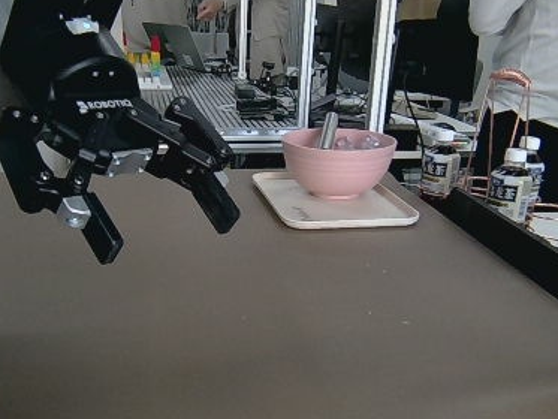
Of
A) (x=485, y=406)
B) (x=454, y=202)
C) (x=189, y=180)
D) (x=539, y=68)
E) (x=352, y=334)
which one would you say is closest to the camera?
(x=189, y=180)

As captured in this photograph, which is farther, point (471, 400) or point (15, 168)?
point (471, 400)

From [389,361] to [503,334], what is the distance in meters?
0.15

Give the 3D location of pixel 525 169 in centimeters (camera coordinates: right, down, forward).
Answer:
(38.0, -6.0, 110.4)

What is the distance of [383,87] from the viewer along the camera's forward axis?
55.13 inches

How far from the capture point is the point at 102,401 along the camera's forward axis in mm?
581

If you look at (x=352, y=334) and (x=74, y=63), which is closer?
(x=74, y=63)

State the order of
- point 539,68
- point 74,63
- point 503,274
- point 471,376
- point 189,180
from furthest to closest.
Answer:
point 539,68
point 503,274
point 471,376
point 189,180
point 74,63

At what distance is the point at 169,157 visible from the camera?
0.44 meters

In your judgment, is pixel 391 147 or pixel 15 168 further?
pixel 391 147

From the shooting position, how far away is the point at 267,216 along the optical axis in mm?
1106

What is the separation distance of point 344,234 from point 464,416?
1.557 ft

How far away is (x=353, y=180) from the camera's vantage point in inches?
46.42

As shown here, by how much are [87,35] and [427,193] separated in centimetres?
94.2

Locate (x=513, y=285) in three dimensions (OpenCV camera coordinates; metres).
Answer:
(0.289, 0.094, 0.874)

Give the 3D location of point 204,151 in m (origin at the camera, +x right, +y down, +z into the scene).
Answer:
(-0.048, -0.036, 0.439)

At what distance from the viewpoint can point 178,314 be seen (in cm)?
75.0

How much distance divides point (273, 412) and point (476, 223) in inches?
22.88

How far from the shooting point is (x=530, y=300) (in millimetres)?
835

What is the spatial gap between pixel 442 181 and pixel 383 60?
0.29 meters

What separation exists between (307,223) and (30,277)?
421 mm

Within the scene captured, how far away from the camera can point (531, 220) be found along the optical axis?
1186mm

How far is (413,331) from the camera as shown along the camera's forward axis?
738 millimetres
